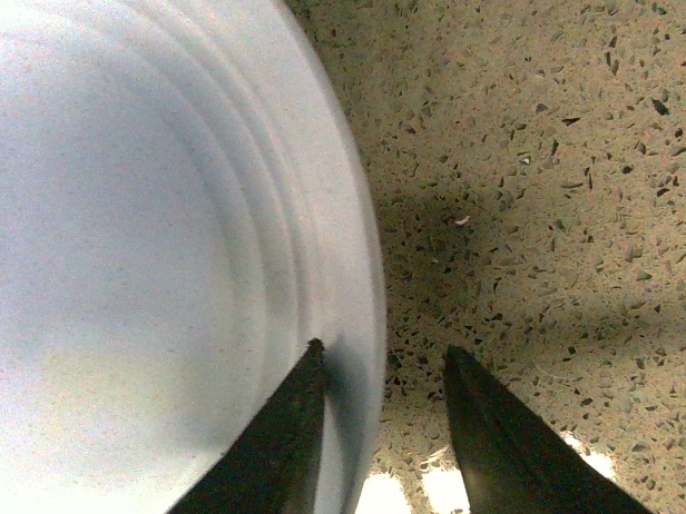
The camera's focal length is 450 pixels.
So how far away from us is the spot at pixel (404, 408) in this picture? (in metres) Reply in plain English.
The z-distance from the camera to the spot at pixel (404, 408) is 0.113 metres.
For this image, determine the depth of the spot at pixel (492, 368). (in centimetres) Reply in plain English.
Measured from the camera, the spot at pixel (492, 368) is 11.1 centimetres away.
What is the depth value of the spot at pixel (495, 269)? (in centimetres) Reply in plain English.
The spot at pixel (495, 269) sits 11.1 centimetres from the camera.
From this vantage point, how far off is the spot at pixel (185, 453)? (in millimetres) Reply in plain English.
The estimated depth of the spot at pixel (185, 453) from the camera is 112 millimetres.
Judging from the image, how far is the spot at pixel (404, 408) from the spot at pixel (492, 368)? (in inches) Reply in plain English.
A straight line from the spot at pixel (404, 408) to the spot at pixel (492, 368) would be 1.0 inches long.
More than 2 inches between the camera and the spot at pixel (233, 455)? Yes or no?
yes
